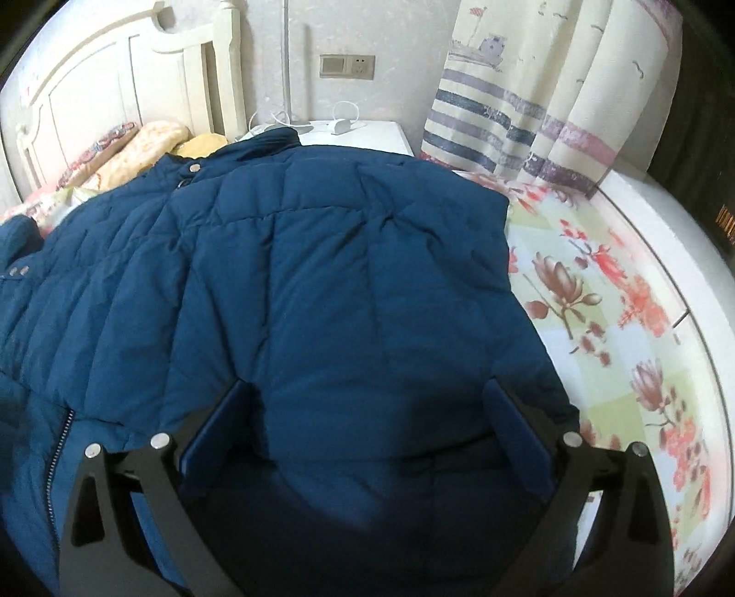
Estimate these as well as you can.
In this image, the depth of the white nightstand at (359, 133) is roughly seven hundred twenty-one millimetres.
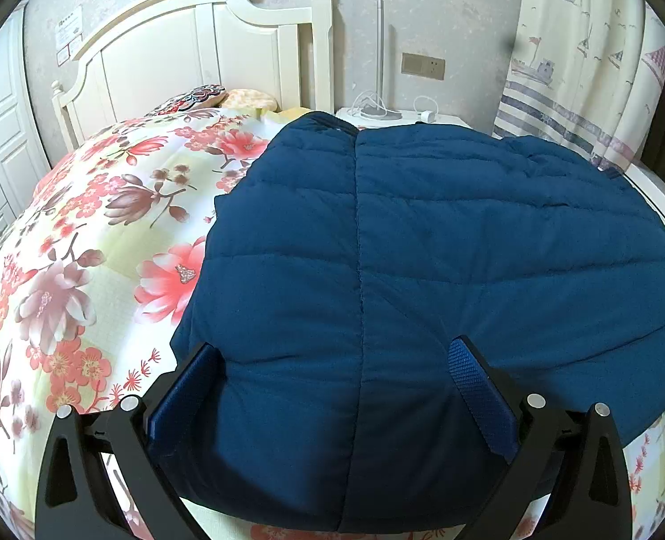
In this image, the depth of the dark blue quilted jacket at (420, 251) is roughly one hundred twenty-nine millimetres.
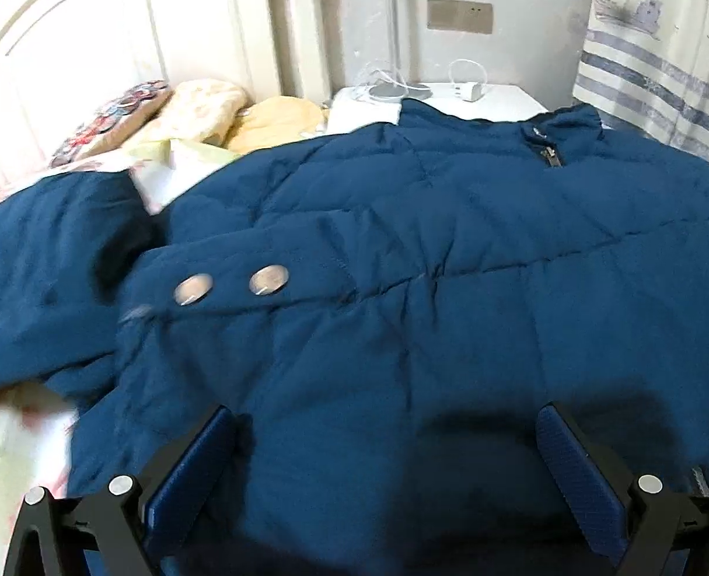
In this image, the depth of point (384, 416) is roughly one hundred one millimetres.
